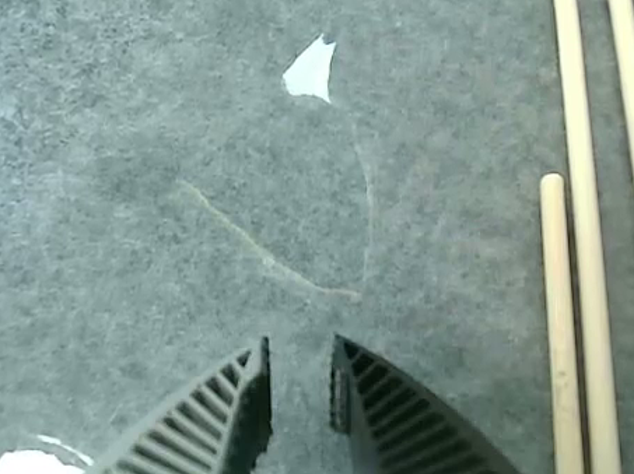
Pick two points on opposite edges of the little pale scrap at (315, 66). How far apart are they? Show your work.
Physical size: about 1.1 cm
Endpoints: (290, 64), (330, 68)
Size in the image = sqrt((330 - 290)^2 + (68 - 64)^2) = 40 px
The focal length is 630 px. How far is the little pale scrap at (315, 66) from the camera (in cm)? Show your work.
Depth = focal length * physical size / size in the image = 630 * 1.1 / 40 = 17.3 cm
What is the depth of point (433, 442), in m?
0.099
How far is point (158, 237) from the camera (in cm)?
16.6
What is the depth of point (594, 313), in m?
0.152
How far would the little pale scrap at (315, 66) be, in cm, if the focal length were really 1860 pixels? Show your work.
Depth = focal length * physical size / size in the image = 1860 * 1.1 / 40 = 51.2 cm
